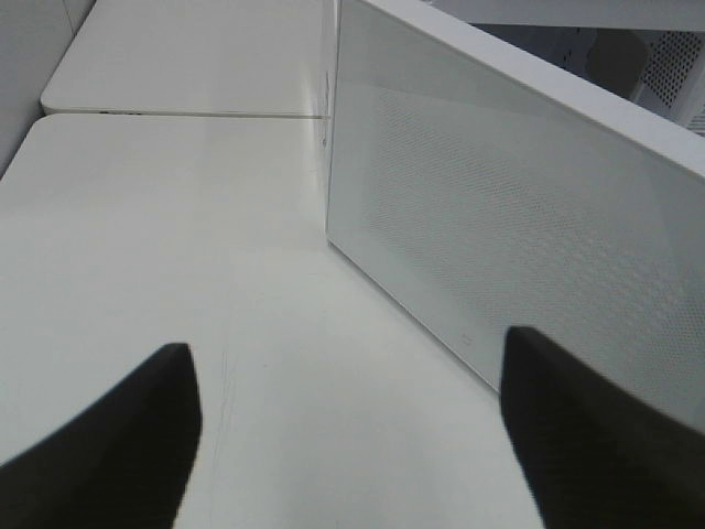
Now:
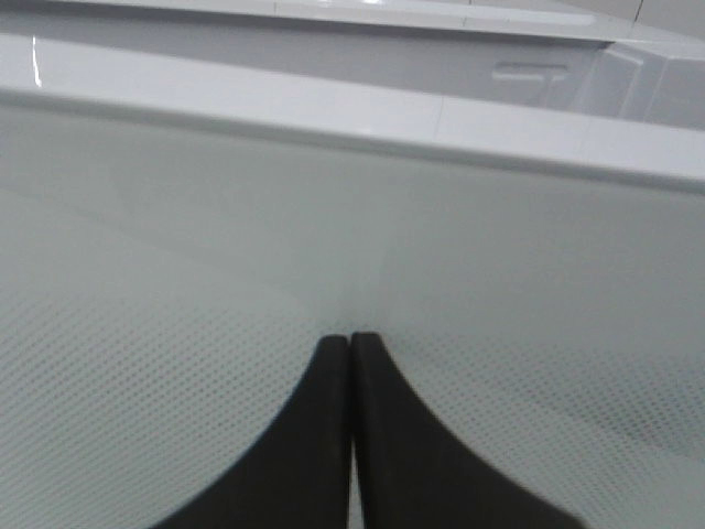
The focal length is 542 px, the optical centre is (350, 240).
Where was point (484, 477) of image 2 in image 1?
on the gripper
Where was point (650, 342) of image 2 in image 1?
out of view
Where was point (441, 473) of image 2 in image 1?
on the gripper
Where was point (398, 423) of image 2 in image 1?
on the gripper
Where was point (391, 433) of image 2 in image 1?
on the gripper
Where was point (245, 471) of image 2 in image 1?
on the gripper
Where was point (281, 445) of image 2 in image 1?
on the gripper
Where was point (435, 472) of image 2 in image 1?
on the gripper
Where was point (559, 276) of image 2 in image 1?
out of view
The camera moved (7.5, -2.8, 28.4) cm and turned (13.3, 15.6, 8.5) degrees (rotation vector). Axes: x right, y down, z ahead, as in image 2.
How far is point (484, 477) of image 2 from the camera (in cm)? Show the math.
Match in image 1: it moves with the camera, so can't triangulate
Depth by eye ≈ 6.8 cm
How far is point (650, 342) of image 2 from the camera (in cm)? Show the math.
Match in image 1: out of view, so can't triangulate
Depth by eye ≈ 12.3 cm
